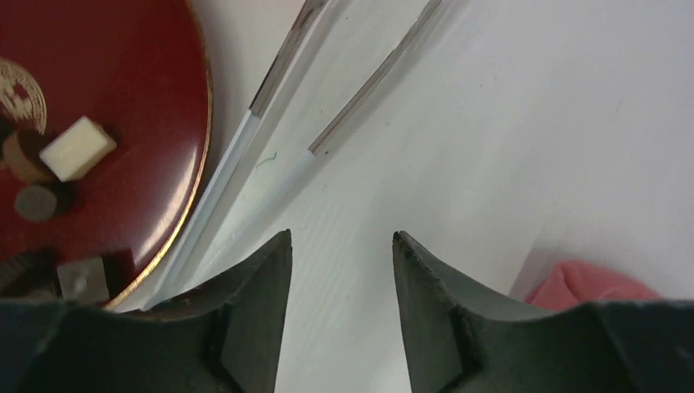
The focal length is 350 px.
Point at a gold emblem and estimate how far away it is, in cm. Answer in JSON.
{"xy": [22, 101], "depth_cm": 22.7}
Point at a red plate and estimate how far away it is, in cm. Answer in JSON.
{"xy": [105, 59], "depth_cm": 22.9}
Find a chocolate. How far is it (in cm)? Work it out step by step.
Pixel: (24, 143)
Edges: (23, 129), (32, 182)
Apparent size = √((32 - 23)² + (182 - 129)²) = 54 px
Actual size ≈ 3.3 cm
Depth = focal length × actual size / apparent size = 350 × 3.3 / 54 = 21.4 cm
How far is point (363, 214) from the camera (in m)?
0.24
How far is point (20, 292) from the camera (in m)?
0.21
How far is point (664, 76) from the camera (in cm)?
24.1
